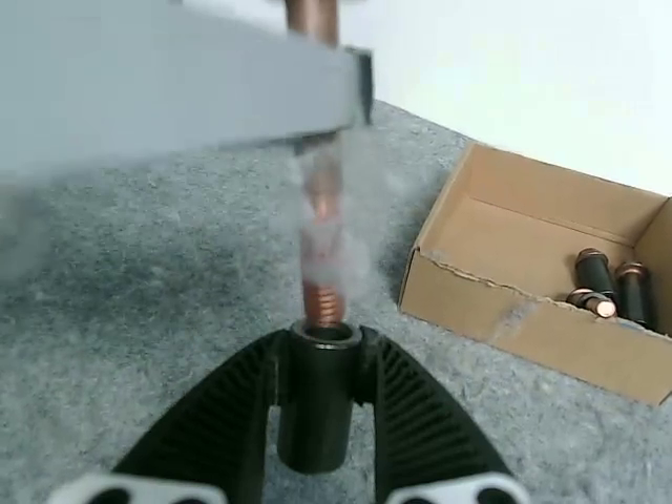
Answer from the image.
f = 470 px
**Compared with the sleeve seen at (318, 415), is point (620, 187) farther from the camera?
(a) Yes
(b) No**
(a)

**For this image, is the camera closer to point (269, 297) or not, when compared with point (633, 152)?
(a) No
(b) Yes**
(b)

**Relative to the camera, is point (575, 403) nearer than point (567, 67)?
(a) No
(b) Yes**
(b)

**Q: distance between point (633, 152) and point (567, 67)?
(a) 5.8 cm
(b) 9.2 cm
(c) 14.7 cm
(d) 3.6 cm**
(b)

**Estimate the true distance between the sleeve seen at (318, 415) and point (251, 462).
(a) 2.2 cm
(b) 3.7 cm**
(b)

**distance from camera to point (251, 462)?
(a) 2.3 cm
(b) 8.2 cm
(c) 15.5 cm
(d) 4.4 cm**
(b)

**I'd like the distance from the camera to point (421, 320).
(a) 28.4 cm
(b) 47.5 cm**
(a)

